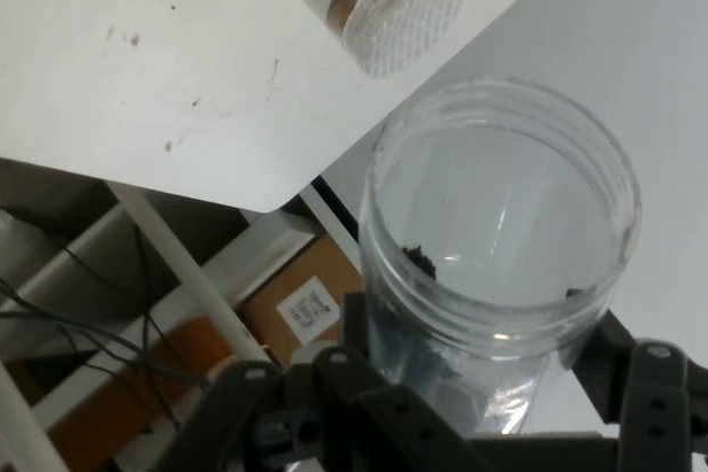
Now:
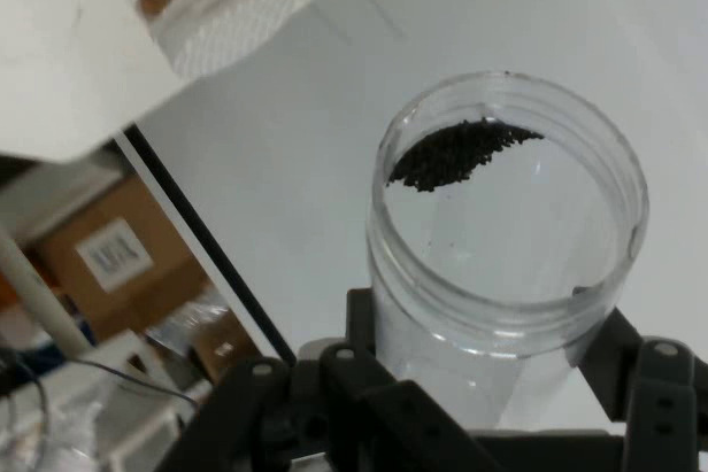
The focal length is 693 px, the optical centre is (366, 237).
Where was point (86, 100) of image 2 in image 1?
[282, 148]
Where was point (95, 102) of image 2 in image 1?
[290, 150]
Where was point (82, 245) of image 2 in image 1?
[281, 303]
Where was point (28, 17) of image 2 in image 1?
[234, 67]
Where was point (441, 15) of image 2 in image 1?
[609, 36]
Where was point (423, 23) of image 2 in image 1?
[591, 47]
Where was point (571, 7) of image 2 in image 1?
out of view
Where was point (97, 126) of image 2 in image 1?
[291, 175]
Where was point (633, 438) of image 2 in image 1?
on the gripper
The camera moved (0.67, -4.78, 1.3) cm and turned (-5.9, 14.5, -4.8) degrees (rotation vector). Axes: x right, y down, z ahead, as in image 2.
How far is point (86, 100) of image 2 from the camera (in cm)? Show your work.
Match in image 1: (282, 148)
Lens distortion: small
Corrected for the turn = (282, 148) rotated by (5.9, -14.5, 4.8) degrees = (102, 50)
Disparity in y = 50 - 100 = -50 px
Pixels from centre = 50 - 237 = -187 px
Depth = (focal length * move down - pixels from centre * move ahead) / disparity = (693 * (-4.78) - (-187) * 1.3) / (-50) = (-3312.54 - (-243.1)) / (-50) = -3069.44 / (-50) = 61.4 cm
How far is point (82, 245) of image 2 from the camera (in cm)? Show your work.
Match in image 1: (281, 303)
Lens distortion: small
Corrected for the turn = (281, 303) rotated by (5.9, -14.5, 4.8) degrees = (91, 218)
Disparity in y = 218 - 245 = -27 px
Pixels from centre = 218 - 237 = -19 px
Depth = (focal length * move down - pixels from centre * move ahead) / disparity = (693 * (-4.78) - (-19) * 1.3) / (-27) = (-3312.54 - (-24.7)) / (-27) = -3287.84 / (-27) = 121.8 cm
